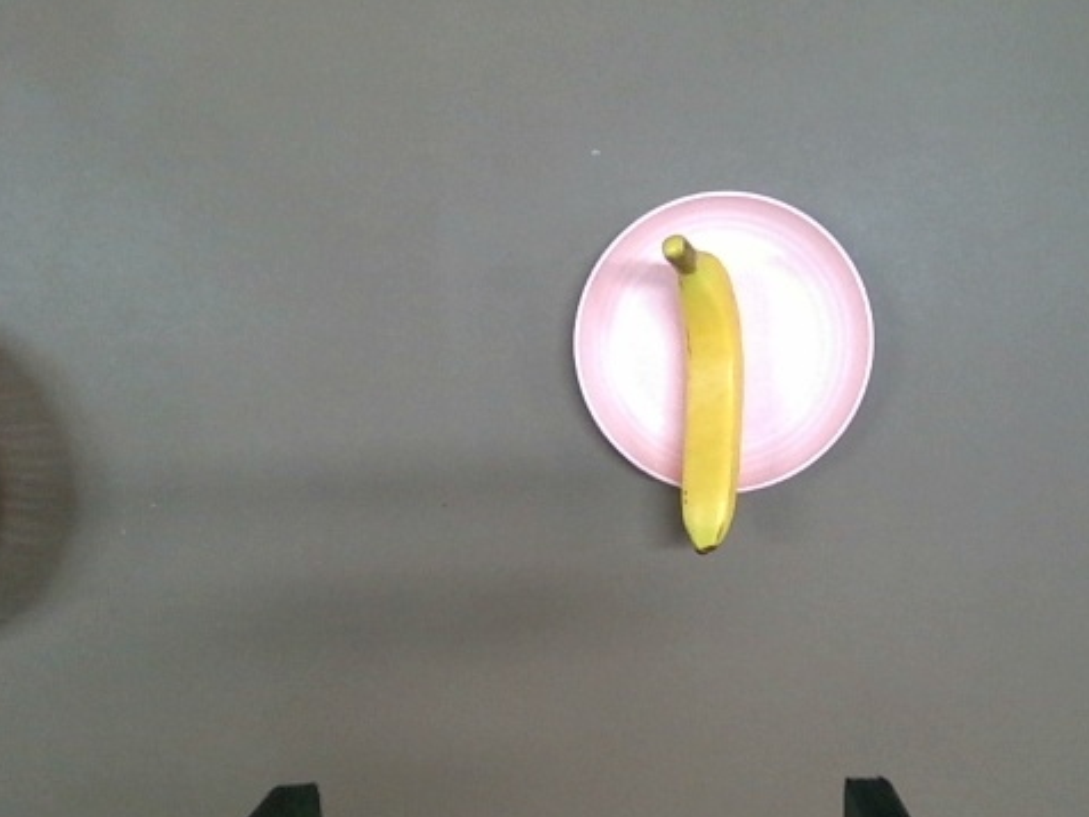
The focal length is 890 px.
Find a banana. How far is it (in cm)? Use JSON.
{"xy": [706, 288], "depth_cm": 53.7}
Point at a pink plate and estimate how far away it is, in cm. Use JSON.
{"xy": [797, 286], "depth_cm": 58.6}
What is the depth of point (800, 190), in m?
0.586
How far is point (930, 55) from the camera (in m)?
0.573
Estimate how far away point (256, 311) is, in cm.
60.0
